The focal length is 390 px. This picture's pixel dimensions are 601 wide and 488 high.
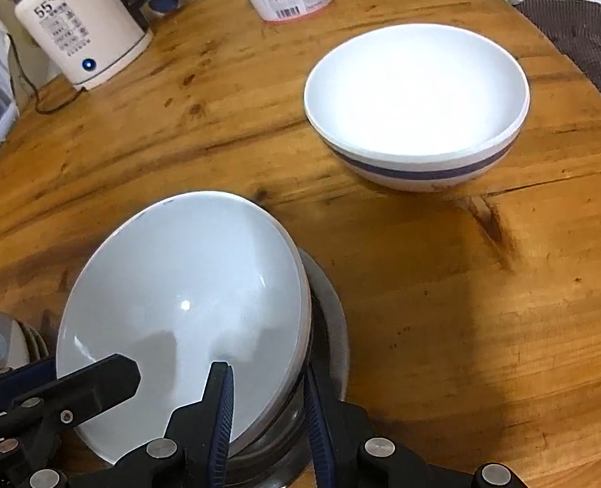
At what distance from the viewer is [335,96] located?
192 mm

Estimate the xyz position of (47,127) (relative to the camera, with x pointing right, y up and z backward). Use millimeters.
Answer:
(-360, 177, -455)

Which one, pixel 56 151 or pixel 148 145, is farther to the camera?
pixel 56 151

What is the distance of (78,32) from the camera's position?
1.285 ft

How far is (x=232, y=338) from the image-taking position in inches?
6.53

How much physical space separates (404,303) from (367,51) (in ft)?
0.46

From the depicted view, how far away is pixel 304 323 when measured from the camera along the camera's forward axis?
4.53 inches

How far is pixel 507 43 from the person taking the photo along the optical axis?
258mm

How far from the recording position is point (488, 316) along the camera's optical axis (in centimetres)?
16.2

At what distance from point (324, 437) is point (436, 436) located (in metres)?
0.09

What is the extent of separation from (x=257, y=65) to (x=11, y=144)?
46.5 centimetres

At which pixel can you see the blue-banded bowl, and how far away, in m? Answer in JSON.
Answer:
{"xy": [418, 104], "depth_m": 0.206}

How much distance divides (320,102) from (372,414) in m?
0.15

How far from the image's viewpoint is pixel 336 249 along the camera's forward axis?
0.675 feet

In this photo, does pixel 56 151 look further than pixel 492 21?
Yes

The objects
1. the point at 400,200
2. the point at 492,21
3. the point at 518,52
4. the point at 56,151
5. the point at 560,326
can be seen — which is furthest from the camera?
the point at 56,151

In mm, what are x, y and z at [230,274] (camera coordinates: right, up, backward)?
(-31, -13, -167)

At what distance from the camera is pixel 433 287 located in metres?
0.18
